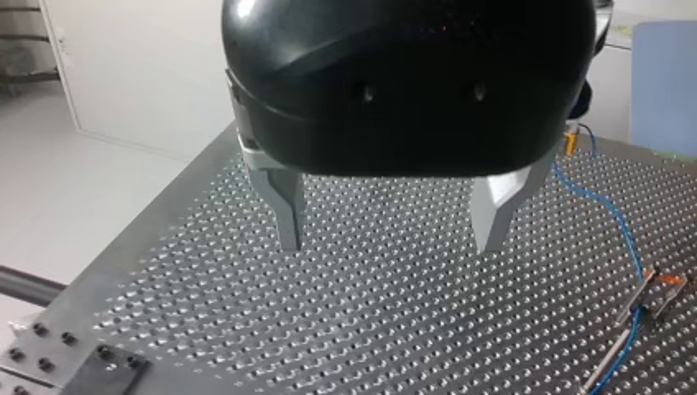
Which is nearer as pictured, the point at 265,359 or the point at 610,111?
the point at 265,359

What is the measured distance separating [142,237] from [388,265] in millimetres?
292

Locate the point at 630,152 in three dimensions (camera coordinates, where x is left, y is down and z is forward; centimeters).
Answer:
(-48.4, -10.6, 87.8)

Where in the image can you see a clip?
(658,290)

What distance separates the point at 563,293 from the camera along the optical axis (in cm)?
59.2

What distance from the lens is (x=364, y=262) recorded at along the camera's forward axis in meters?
0.597

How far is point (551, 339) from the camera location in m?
0.537

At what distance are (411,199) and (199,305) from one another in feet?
1.059

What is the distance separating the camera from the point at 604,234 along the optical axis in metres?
0.689

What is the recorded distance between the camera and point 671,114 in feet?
3.660

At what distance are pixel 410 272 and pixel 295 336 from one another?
0.162 meters

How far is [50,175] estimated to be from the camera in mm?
1725

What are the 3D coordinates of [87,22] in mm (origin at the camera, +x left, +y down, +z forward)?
(837, -600, 1575)

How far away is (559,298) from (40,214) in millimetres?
1582

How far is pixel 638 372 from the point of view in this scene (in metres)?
0.516

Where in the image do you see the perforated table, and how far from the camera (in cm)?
(206, 321), 50.7 cm

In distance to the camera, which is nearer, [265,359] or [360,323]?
[265,359]

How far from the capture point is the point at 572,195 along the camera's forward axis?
756 mm

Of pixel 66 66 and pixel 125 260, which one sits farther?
pixel 66 66
